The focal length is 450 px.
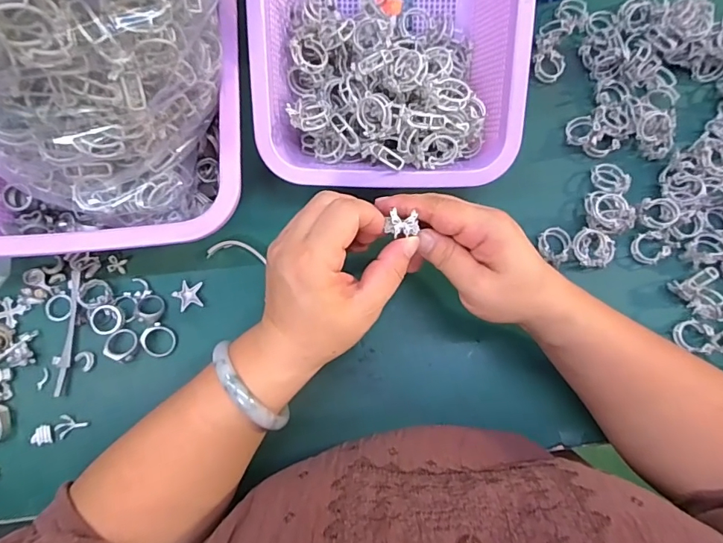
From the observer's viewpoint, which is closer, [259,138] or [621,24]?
[259,138]

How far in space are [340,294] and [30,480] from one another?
28.4 cm

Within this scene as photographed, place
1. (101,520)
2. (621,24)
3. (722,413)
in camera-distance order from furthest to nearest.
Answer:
(621,24)
(722,413)
(101,520)

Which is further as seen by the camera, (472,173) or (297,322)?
(472,173)

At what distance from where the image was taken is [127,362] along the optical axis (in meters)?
0.346

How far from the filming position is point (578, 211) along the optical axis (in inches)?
15.23

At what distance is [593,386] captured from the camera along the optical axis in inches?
11.99

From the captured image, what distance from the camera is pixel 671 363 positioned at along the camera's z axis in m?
0.288

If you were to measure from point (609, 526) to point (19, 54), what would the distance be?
0.349 metres

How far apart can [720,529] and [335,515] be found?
8.51 inches

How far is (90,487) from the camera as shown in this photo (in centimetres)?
27.1

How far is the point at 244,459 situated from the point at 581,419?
0.252 meters

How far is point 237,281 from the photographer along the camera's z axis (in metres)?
0.366

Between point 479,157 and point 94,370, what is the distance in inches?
13.41

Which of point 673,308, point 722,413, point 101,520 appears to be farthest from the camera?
point 673,308

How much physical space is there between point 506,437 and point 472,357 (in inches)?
2.51

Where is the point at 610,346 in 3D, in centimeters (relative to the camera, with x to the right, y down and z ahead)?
(15.6, 4.7, 28.3)

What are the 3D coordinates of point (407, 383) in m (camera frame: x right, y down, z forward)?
(0.036, 0.087, 0.352)

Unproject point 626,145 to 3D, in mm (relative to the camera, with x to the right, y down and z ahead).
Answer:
(236, -113, 401)

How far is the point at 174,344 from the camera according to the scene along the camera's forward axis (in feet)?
1.159

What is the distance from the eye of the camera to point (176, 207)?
0.329m

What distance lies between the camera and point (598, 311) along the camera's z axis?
0.292 m
